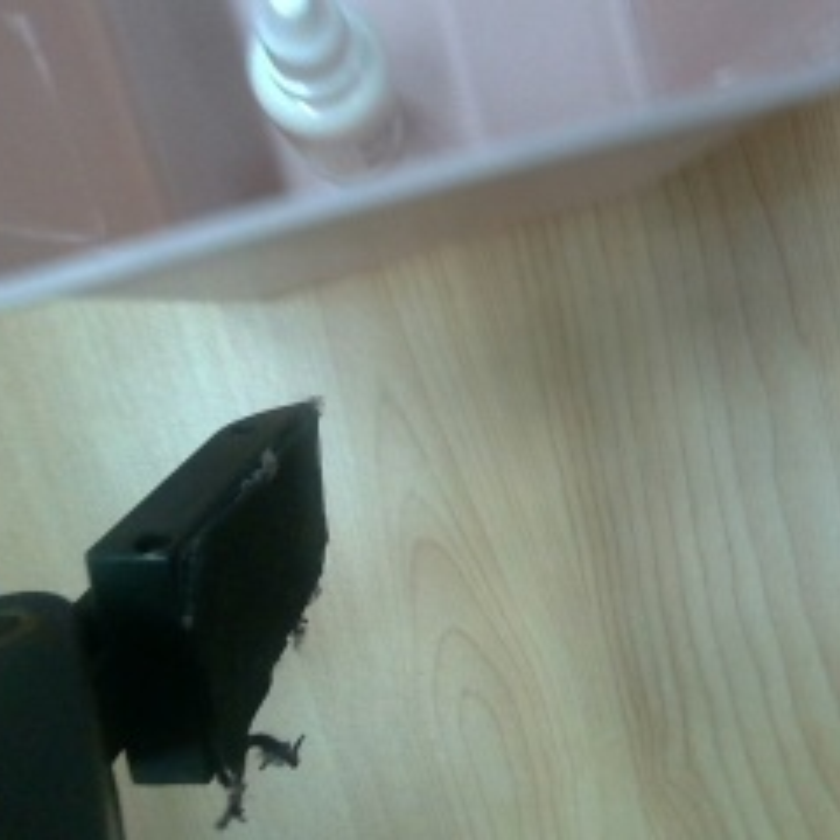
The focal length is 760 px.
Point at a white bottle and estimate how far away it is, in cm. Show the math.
Location: (316, 64)
Edge pixels: (260, 101), (381, 67)
Apparent size = sqrt((381 - 260)^2 + (101 - 67)^2) = 126 px
Physical size: about 2.7 cm
Depth = focal length * physical size / apparent size = 760 * 2.7 / 126 = 16.3 cm
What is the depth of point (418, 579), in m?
0.233
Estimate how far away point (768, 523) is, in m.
0.241
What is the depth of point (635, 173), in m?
0.213
